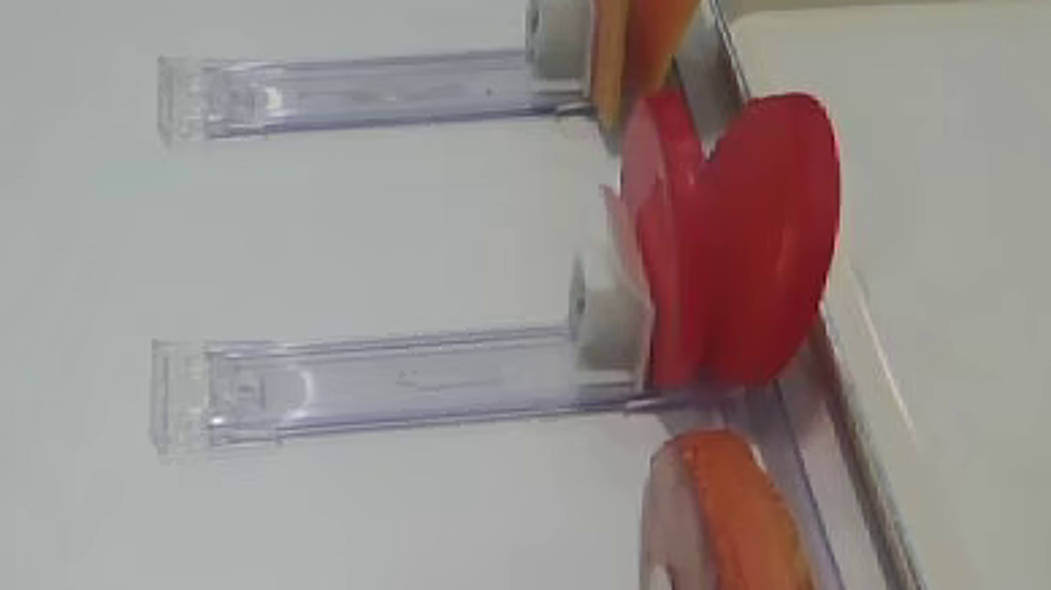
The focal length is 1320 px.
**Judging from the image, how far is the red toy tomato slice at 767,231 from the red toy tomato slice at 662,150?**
3.8 centimetres or so.

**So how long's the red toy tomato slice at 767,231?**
close to 7.7 centimetres

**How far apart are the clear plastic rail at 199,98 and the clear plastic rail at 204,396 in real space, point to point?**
Somewhere around 13.8 centimetres.

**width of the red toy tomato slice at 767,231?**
3.5 centimetres or so.

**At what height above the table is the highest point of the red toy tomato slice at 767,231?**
Its top is 8.6 centimetres up.

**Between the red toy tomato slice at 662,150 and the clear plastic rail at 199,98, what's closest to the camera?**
Pretty sure it's the red toy tomato slice.

